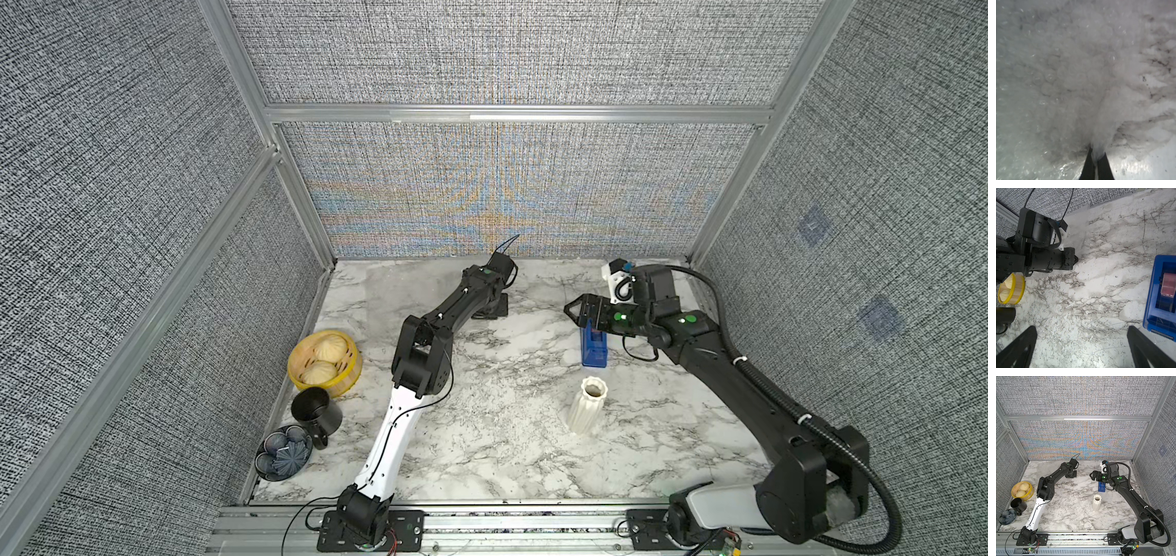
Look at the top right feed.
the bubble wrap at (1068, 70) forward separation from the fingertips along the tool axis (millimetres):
20
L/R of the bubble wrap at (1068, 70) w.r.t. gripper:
left
